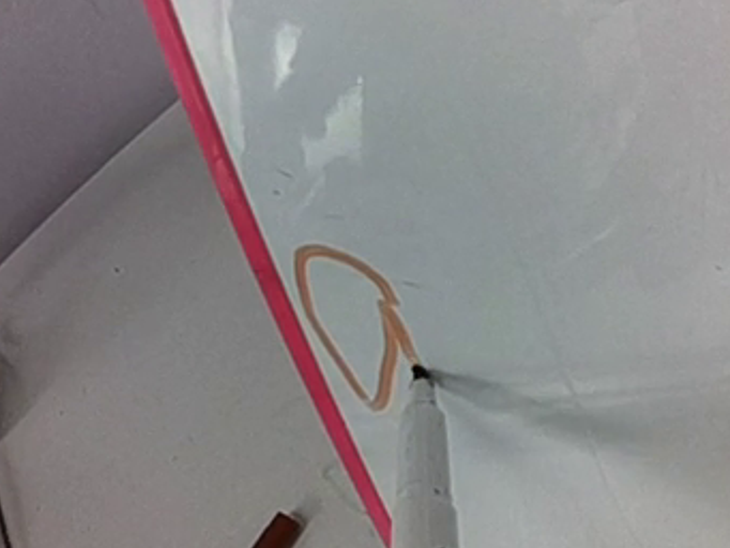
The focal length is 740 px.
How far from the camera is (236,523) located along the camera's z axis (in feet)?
1.013

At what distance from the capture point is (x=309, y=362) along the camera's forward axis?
0.514ft

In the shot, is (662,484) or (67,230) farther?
(67,230)

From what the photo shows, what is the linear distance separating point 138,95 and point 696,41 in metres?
0.556

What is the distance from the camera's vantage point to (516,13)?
0.090 m

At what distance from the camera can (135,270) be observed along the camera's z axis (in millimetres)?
454

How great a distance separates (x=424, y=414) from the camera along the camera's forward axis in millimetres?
129

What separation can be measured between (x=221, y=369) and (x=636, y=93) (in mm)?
308

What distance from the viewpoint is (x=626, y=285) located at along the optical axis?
10.6 centimetres

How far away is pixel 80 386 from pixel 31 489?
68 millimetres

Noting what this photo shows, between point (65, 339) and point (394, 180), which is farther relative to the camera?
point (65, 339)

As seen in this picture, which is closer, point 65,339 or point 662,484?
point 662,484

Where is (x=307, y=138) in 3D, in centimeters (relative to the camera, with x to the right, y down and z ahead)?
(-1.0, -2.2, 12.0)

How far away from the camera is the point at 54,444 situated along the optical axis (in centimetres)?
39.4

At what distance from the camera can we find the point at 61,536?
350 mm

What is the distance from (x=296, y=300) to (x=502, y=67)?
6.9 cm

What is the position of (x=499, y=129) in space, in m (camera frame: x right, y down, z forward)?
(0.019, -0.020, 0.101)
